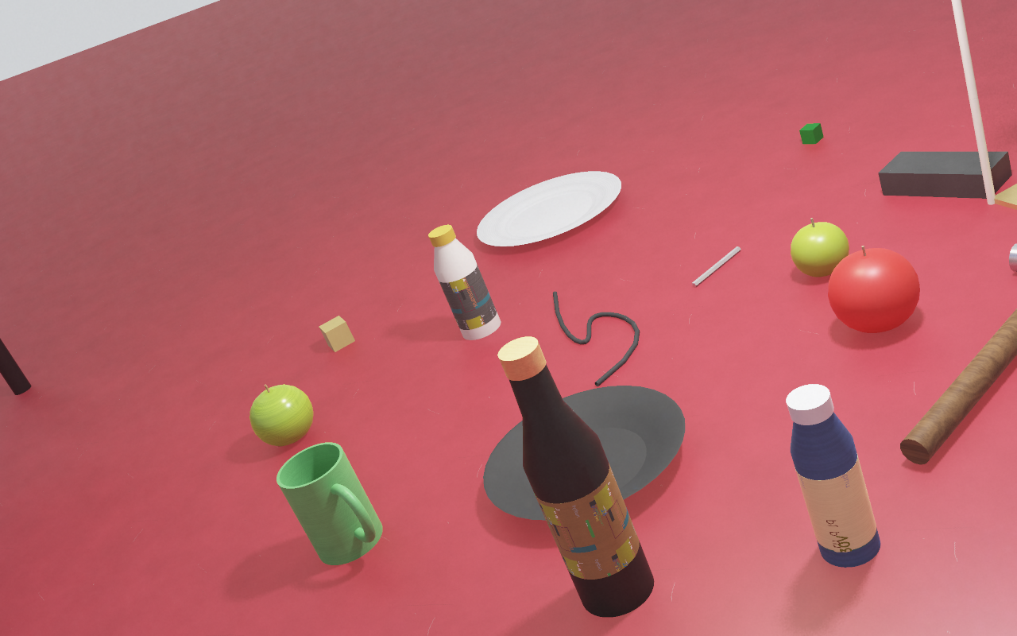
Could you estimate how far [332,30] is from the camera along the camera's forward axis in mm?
3712

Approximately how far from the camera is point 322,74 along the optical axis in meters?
3.11

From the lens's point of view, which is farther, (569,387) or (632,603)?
(569,387)

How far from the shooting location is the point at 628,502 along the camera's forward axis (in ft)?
3.14

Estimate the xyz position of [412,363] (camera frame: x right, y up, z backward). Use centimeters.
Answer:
(-11.7, -5.6, -133.8)

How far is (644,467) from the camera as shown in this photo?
38.63 inches

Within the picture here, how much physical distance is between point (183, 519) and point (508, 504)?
426mm

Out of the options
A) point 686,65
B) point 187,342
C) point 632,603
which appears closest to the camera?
point 632,603

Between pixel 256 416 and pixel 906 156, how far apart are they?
2.648 feet

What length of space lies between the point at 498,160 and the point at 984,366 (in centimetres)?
111.0

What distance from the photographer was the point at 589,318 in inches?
49.76

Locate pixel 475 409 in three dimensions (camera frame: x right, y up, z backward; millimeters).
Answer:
(-36, -99, -1189)

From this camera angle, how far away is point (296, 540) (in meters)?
1.09

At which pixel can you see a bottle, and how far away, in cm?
(463, 285), 129.9 cm

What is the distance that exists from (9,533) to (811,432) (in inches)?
39.91

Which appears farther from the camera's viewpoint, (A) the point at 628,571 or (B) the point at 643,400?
(B) the point at 643,400

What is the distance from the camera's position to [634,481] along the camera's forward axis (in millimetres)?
968

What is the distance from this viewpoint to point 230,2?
5.62 metres
